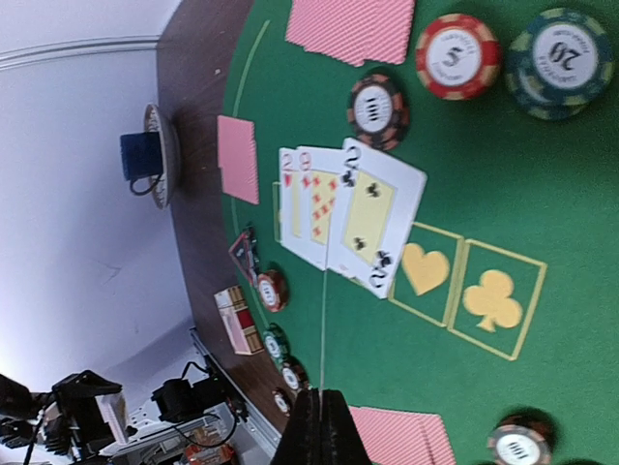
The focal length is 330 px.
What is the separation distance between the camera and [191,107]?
0.44 metres

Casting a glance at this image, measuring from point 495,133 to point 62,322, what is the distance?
2.846 feet

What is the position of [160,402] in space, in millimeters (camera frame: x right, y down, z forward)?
(-307, 342, 543)

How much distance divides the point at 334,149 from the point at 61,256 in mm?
698

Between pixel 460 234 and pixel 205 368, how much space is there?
800mm

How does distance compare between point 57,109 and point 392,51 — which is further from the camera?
point 57,109

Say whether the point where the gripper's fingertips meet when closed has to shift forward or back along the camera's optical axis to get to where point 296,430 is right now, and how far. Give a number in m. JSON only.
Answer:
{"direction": "back", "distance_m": 0.023}

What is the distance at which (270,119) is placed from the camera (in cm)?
27.0

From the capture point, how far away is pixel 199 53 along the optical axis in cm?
38.6

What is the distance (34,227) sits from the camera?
21.15 inches

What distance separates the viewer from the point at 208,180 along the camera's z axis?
1.415 ft

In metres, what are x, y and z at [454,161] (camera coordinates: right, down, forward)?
(0.068, -0.034, 0.148)

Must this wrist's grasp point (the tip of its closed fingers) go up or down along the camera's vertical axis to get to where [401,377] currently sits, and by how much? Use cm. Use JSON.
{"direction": "down", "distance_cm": 4.8}

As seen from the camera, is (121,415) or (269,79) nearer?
(269,79)

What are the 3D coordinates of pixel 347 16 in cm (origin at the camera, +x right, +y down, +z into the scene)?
(2.1, -13.0, 17.1)

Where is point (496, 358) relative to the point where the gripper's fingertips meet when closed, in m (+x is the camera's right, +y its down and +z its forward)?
(0.095, 0.014, 0.054)

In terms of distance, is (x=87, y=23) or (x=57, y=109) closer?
(x=87, y=23)

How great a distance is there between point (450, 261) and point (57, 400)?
495 mm

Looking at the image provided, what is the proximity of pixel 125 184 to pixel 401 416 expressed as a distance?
0.70 metres

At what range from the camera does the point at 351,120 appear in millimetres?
189

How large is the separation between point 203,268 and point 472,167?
0.49 m

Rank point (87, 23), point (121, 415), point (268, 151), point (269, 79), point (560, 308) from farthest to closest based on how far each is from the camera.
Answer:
point (87, 23)
point (121, 415)
point (268, 151)
point (269, 79)
point (560, 308)

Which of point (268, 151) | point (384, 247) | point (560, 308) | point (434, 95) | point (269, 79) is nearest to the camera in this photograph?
point (560, 308)

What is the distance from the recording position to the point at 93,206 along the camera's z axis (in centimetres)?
61.7

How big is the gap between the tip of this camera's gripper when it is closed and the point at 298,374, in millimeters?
245

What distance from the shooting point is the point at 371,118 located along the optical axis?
0.17 meters

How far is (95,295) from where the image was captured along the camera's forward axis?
646 mm
